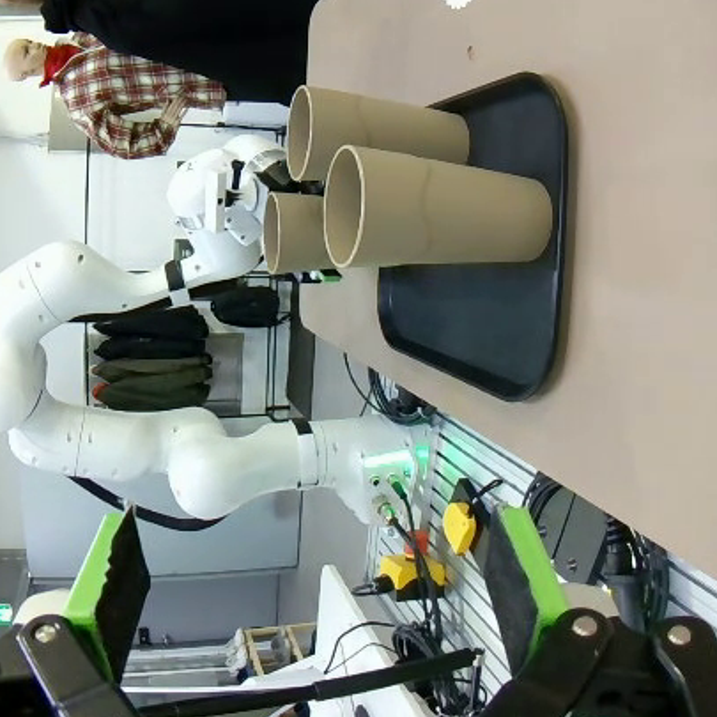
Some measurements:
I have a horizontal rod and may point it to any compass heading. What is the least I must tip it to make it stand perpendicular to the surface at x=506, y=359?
89°
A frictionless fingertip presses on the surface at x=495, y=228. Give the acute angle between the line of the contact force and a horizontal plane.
4°
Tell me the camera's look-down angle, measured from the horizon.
20°
